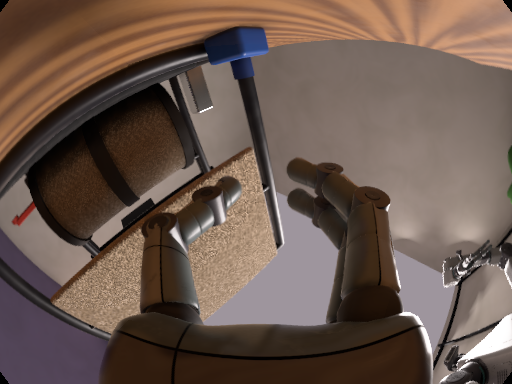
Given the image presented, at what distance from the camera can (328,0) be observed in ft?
0.23

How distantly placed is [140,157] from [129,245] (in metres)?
0.12

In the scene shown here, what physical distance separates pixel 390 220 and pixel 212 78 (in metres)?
2.49

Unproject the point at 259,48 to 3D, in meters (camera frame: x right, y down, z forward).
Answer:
(0.004, -0.149, 0.157)

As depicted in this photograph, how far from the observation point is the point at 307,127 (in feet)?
6.23

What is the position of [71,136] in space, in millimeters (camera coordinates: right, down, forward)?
(-272, -82, 173)

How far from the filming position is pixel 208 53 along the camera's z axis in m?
0.16

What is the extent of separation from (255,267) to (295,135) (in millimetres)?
1940

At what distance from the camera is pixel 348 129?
154.8cm

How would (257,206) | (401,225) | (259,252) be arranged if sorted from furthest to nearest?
(401,225) → (259,252) → (257,206)

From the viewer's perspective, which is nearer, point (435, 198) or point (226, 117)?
point (435, 198)

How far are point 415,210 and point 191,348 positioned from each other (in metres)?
2.10

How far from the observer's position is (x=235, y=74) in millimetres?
179

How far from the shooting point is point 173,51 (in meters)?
0.15

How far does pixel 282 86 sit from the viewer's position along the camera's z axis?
178.4 centimetres

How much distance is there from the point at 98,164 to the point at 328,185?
0.869 feet

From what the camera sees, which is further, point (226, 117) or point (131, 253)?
point (226, 117)

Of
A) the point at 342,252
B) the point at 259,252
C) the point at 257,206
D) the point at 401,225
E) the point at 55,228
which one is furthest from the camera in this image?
the point at 401,225

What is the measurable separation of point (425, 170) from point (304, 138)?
1.33m

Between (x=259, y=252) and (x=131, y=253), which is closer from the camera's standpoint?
(x=131, y=253)

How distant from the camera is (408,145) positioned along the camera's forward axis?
1.17 meters

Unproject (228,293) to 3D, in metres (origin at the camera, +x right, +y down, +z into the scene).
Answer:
(-0.060, 0.222, 0.369)

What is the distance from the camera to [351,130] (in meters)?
1.53
